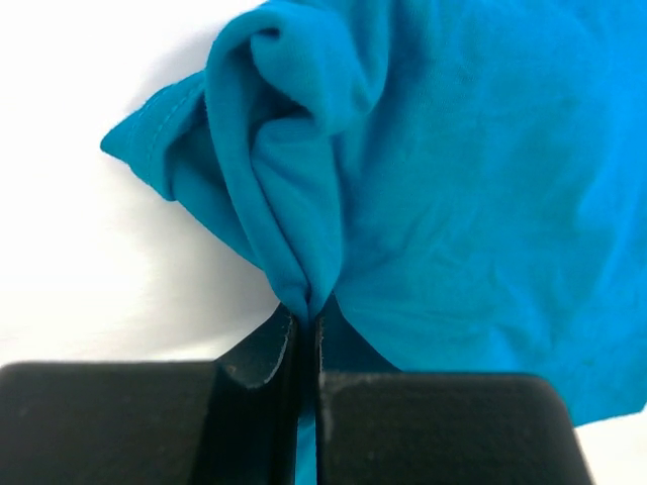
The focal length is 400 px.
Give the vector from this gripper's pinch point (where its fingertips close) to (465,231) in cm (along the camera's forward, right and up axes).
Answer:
(0.6, 6.1, 3.0)

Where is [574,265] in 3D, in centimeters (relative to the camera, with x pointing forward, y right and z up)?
(17.9, 11.2, -0.9)

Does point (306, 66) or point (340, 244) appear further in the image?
point (340, 244)

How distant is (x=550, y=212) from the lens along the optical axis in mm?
165

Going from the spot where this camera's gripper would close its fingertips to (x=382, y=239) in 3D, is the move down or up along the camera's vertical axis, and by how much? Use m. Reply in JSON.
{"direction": "up", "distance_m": 0.027}

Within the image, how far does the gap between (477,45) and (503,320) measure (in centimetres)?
11.3

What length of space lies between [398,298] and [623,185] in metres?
0.115

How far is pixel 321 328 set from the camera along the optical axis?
0.102m

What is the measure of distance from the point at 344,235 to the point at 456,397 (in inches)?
4.32

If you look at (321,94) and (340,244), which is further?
(340,244)

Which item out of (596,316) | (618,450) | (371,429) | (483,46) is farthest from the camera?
(618,450)

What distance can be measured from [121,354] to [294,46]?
11.9 cm

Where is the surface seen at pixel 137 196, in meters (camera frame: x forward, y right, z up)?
(0.123, -0.060, 0.015)

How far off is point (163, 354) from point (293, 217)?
0.076 m

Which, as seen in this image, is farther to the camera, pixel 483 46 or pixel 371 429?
pixel 483 46

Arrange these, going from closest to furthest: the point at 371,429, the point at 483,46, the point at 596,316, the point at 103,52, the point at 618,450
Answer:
1. the point at 371,429
2. the point at 103,52
3. the point at 483,46
4. the point at 596,316
5. the point at 618,450

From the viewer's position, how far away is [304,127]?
0.120m

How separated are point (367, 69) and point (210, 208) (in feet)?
0.218

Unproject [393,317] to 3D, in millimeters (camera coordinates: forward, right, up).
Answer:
(158, 26, -29)

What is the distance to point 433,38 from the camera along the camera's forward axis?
129mm

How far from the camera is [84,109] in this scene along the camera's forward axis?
0.361 ft

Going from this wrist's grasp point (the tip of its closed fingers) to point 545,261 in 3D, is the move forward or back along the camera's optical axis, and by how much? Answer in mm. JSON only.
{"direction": "forward", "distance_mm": 26}

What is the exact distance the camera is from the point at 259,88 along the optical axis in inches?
4.43

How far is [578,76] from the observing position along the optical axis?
14.7cm

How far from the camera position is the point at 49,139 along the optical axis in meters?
0.110

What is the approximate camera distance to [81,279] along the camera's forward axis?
0.418ft

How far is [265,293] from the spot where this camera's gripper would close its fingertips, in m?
0.018
